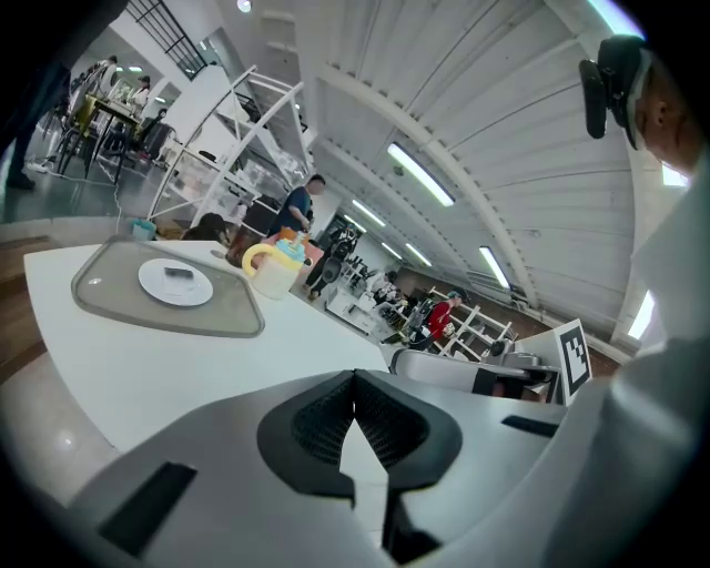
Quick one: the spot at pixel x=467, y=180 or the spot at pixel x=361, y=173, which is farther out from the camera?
the spot at pixel x=361, y=173

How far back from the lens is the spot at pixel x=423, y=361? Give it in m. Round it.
approximately 0.1 m

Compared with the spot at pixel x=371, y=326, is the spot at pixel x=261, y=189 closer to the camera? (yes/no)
yes

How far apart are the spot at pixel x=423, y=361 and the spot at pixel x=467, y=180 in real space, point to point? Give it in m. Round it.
approximately 2.5 m

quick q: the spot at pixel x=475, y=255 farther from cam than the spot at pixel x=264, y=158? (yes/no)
yes

